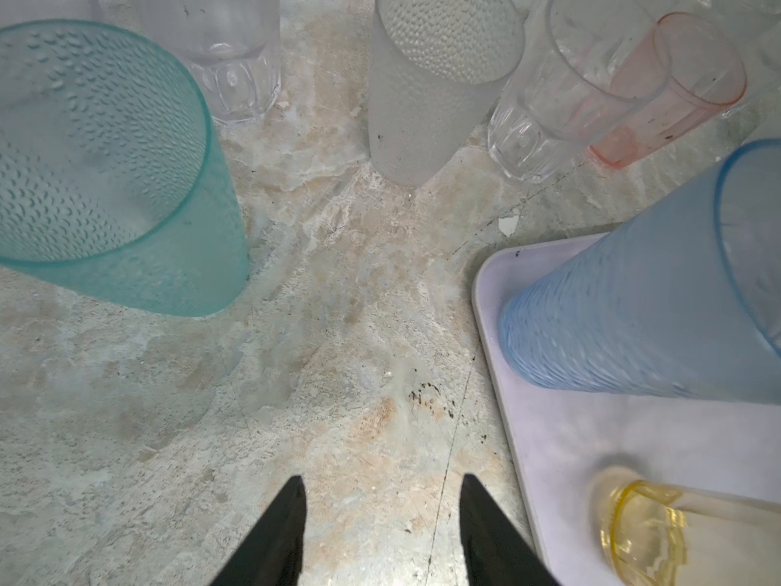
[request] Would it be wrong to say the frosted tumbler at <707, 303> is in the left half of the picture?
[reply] yes
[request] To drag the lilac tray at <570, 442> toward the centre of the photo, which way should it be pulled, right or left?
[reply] left
